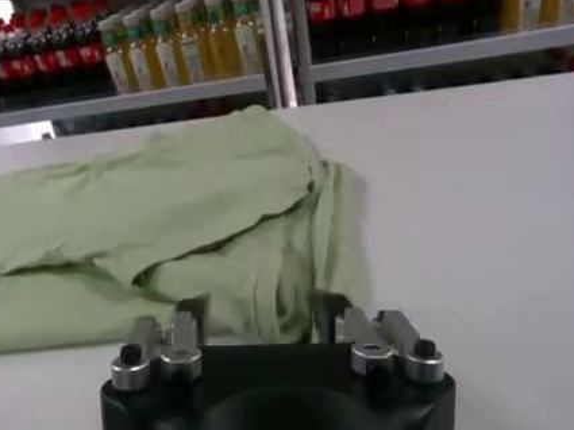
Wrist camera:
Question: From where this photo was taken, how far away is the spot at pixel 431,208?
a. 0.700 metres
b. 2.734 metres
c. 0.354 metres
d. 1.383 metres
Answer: c

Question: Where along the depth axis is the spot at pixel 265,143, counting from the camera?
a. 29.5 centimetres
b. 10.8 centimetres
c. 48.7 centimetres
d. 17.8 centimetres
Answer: c

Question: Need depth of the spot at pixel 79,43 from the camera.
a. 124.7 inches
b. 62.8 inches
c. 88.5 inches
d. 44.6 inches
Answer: d

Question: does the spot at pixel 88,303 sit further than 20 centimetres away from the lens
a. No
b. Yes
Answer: b

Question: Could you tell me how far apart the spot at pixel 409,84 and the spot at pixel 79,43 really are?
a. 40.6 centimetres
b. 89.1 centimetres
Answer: b

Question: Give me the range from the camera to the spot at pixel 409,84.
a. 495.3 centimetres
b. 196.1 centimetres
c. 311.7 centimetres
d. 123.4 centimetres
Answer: d

